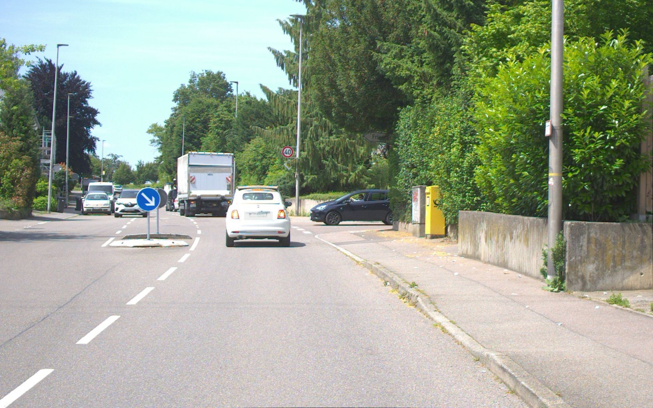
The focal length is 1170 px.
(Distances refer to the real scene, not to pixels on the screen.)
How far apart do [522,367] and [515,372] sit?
153 millimetres

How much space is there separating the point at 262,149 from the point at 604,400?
68052 millimetres

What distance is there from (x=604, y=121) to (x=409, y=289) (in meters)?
3.52

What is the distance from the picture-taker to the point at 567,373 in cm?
862

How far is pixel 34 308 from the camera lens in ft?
46.6

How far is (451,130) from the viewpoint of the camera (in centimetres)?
2782

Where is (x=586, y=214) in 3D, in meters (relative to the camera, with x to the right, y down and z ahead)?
(3.54, 0.20, 15.77)

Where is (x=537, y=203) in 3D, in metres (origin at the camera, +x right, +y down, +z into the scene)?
(3.26, 0.05, 17.79)

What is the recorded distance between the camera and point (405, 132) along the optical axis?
3288 centimetres

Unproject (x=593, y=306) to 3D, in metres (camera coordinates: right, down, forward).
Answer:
(3.09, 1.21, 13.39)

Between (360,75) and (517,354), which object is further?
(360,75)

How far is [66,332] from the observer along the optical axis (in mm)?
11841

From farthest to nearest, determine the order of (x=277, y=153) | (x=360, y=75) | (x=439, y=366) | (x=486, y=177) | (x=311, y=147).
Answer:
1. (x=277, y=153)
2. (x=311, y=147)
3. (x=360, y=75)
4. (x=486, y=177)
5. (x=439, y=366)

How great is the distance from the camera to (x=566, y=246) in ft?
49.0

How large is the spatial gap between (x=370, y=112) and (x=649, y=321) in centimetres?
2239

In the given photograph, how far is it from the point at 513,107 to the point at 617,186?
7.53 feet

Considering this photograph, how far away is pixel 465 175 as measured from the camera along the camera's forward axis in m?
27.0

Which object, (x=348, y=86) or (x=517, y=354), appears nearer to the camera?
(x=517, y=354)

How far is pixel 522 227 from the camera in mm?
18122

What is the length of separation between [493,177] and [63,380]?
13.9 m

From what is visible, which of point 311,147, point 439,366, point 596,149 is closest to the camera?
point 439,366

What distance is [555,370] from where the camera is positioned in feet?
28.7

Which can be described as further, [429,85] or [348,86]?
[348,86]
